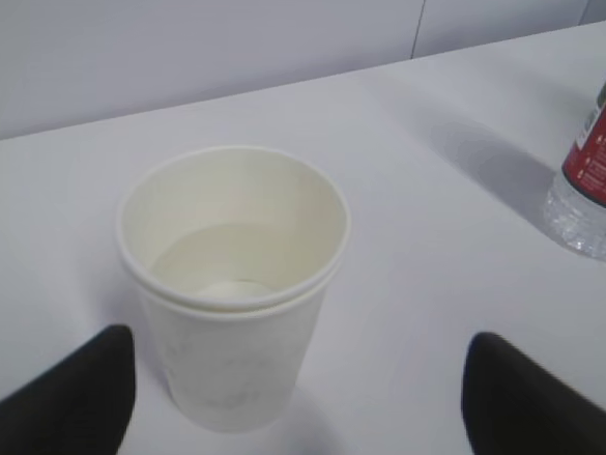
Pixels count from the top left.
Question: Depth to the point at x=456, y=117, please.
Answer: 40.4 cm

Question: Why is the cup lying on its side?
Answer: It isn't; it's standing upright.

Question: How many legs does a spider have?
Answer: A spider has eight legs.

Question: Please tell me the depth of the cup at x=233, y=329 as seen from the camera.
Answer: 13.5 cm

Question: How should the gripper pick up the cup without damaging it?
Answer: Close gently around its sides and use only light force, so that the thin wall doesn't get crushed.

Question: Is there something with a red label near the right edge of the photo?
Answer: Yes, part of a clear container with a red label is visible there.

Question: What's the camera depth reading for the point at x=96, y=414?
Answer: 9.9 cm

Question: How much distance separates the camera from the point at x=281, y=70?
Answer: 42.8 cm

